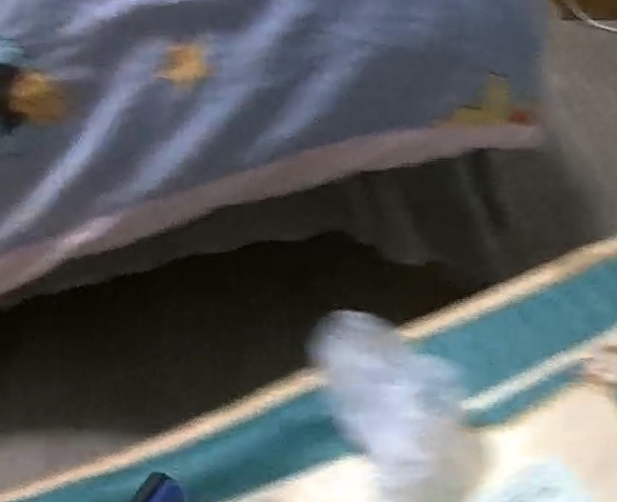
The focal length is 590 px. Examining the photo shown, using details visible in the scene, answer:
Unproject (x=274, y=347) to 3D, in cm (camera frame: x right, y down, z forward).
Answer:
(-4.1, 11.3, 69.3)

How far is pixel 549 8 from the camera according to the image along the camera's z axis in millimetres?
1346

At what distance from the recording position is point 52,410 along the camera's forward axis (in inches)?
27.66

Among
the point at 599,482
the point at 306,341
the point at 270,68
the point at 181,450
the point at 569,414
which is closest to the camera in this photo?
the point at 599,482

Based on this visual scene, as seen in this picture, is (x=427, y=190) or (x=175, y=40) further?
(x=427, y=190)

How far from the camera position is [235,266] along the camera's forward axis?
816mm

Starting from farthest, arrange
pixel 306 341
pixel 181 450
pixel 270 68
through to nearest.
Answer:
pixel 306 341 → pixel 270 68 → pixel 181 450

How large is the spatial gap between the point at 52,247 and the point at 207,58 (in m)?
0.241

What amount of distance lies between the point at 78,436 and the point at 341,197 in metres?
0.438

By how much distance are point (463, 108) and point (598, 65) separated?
2.884ft

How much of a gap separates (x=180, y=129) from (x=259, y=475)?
0.280m

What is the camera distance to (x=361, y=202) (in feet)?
1.742

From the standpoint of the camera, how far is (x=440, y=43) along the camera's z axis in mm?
385

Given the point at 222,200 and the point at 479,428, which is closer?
the point at 479,428

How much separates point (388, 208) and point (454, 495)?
30.8cm

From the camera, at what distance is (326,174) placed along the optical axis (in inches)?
18.25

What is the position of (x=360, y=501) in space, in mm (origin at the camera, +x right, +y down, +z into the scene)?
(25, 135, 296)

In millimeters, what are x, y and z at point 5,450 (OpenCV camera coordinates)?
(-415, 246, 674)

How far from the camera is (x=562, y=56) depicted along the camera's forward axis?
1.127 m

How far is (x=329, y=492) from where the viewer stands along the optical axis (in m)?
0.304

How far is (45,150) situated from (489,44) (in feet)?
1.300

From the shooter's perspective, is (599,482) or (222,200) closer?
(599,482)

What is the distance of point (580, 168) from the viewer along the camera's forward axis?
32.73 inches
